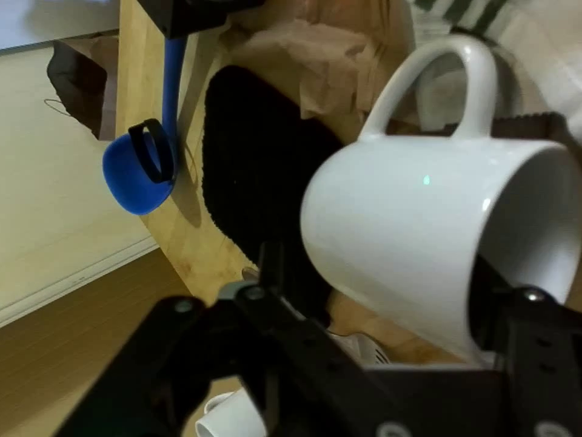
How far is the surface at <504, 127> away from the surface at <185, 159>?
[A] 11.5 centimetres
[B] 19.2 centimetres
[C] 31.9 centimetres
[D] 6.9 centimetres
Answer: [C] 31.9 centimetres
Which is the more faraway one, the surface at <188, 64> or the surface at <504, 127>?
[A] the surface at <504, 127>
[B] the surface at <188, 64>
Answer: [B] the surface at <188, 64>
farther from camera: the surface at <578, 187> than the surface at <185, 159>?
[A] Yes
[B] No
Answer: [B] No
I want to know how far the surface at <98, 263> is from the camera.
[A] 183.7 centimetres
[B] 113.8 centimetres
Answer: [A] 183.7 centimetres
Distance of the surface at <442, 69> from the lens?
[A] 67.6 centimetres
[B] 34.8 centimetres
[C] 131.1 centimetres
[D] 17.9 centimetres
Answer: [D] 17.9 centimetres
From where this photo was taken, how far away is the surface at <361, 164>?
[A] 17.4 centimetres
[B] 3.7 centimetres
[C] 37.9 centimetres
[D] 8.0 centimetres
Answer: [A] 17.4 centimetres
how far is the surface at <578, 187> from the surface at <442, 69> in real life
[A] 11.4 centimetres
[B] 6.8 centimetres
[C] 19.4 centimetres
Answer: [B] 6.8 centimetres
